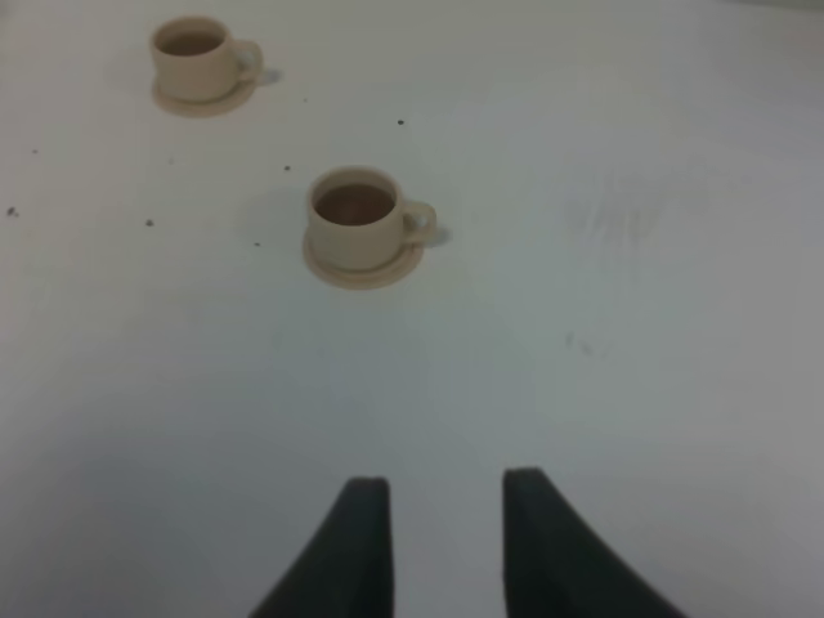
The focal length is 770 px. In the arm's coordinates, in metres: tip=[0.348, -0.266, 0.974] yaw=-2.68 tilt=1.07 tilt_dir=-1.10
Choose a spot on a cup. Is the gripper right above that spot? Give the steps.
Cup: at (370, 245)
Spot straight below the gripper: below the image
Error right in the image ≈ -0.029 m
Error up in the image ≈ 0.256 m
Image right, in the arm's axes = (cos(yaw), sin(yaw)) = (cos(-2.68), sin(-2.68)) = (-0.895, -0.445)
Image up, in the arm's axes = (-sin(yaw), cos(yaw)) = (0.445, -0.895)
Move = error right * image right + error up * image up = -0.029 * (-0.895, -0.445) + 0.256 * (0.445, -0.895) = (0.140, -0.216) m
Target = tip + move = (0.348, -0.266) + (0.140, -0.216) = (0.488, -0.482) m
Distance to move = sqrt(0.140^2 + (-0.216)^2) = 0.257 m
Lined up (within 0.02 m)? 0.257 >= 0.02, so no
